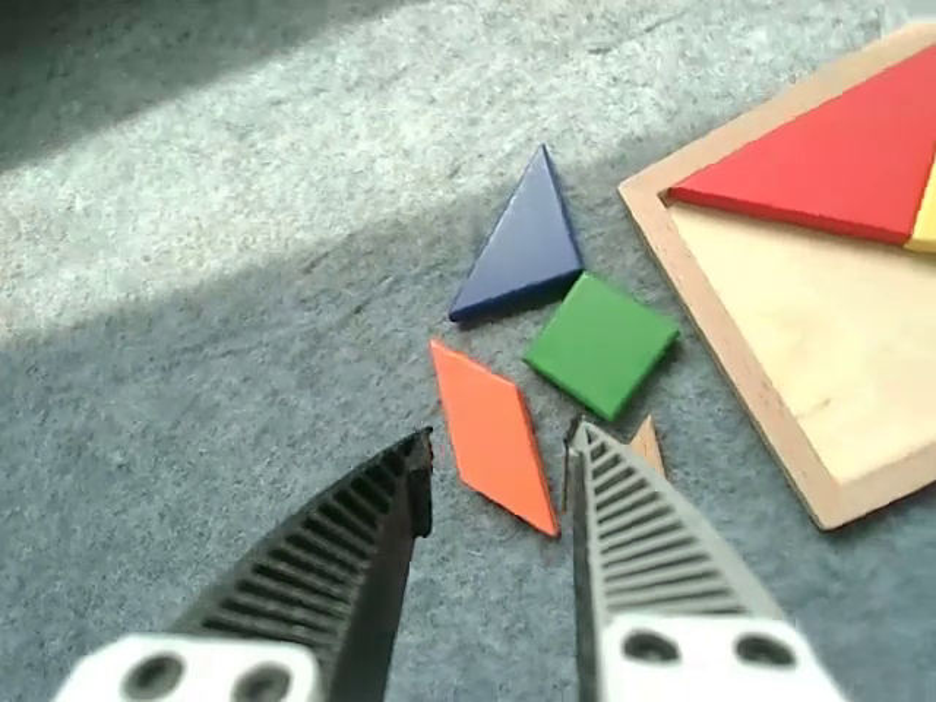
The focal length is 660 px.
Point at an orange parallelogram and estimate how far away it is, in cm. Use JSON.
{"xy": [495, 435], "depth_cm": 20.8}
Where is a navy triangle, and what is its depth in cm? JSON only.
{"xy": [519, 242], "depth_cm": 21.7}
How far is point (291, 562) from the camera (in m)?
0.093
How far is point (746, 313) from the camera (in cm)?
20.1
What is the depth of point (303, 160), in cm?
25.7
